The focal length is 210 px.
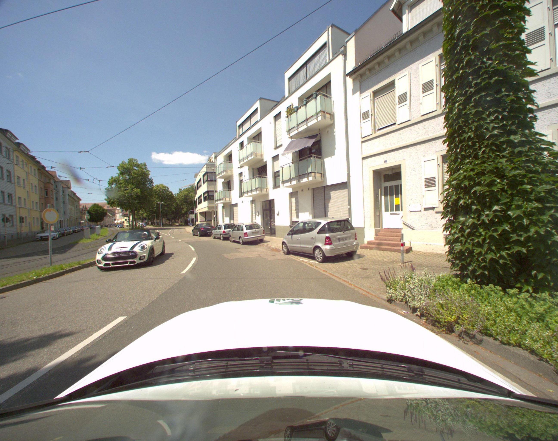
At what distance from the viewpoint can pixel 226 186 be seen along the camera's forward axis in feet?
89.4

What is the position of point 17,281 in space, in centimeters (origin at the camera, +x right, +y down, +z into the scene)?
(-752, 173, 591)

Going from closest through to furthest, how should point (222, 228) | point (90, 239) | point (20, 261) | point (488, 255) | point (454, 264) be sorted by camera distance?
1. point (488, 255)
2. point (454, 264)
3. point (20, 261)
4. point (222, 228)
5. point (90, 239)

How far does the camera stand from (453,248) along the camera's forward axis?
314 cm

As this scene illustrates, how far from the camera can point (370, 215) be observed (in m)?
10.0

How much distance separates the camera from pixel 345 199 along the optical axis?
37.2 ft

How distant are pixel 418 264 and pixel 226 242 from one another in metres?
13.4

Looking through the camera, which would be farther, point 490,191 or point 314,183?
point 314,183

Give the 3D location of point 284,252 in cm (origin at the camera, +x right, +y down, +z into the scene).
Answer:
(5, 160, 1002)

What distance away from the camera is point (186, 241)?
57.9 ft

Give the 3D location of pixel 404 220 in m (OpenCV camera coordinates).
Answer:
(5.04, 0.07, 8.63)

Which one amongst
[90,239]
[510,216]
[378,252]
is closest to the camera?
[510,216]

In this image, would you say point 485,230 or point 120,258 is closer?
point 485,230

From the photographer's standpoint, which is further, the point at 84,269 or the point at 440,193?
the point at 84,269

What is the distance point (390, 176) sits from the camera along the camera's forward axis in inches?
387

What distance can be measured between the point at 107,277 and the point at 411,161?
11.6m

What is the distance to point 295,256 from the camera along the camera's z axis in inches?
350

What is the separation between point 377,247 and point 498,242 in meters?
6.29

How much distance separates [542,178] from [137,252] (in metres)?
10.4

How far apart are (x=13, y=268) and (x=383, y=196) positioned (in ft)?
56.5

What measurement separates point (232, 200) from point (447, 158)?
22.4 metres

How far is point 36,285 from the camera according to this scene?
6066 millimetres

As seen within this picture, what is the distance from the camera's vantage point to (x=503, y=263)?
2.92m
